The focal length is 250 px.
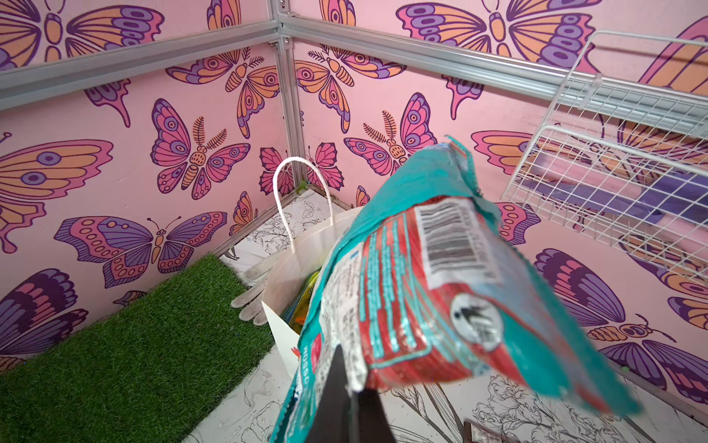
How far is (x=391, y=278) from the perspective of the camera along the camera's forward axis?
73 mm

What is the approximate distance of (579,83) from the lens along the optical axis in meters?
0.296

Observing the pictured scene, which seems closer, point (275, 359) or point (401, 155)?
point (275, 359)

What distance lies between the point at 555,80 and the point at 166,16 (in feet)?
1.873

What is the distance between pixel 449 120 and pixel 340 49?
0.257 metres

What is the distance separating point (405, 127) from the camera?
1.665 ft

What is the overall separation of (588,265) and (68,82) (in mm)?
829

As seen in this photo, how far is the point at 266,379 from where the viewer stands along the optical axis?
0.437 meters

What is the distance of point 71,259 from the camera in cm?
43.0

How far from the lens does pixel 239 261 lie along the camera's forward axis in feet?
1.956

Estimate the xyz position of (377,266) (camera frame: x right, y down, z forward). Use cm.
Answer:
(1.0, 1.5, 7.8)

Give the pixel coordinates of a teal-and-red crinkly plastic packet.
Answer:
(421, 287)

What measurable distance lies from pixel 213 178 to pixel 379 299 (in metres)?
0.611

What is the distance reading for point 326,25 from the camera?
0.466 meters

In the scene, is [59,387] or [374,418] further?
[59,387]

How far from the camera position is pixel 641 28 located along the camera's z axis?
0.272 m

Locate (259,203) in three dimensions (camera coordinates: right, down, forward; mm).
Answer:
(-258, -34, 738)

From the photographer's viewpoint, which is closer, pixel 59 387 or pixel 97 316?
pixel 59 387
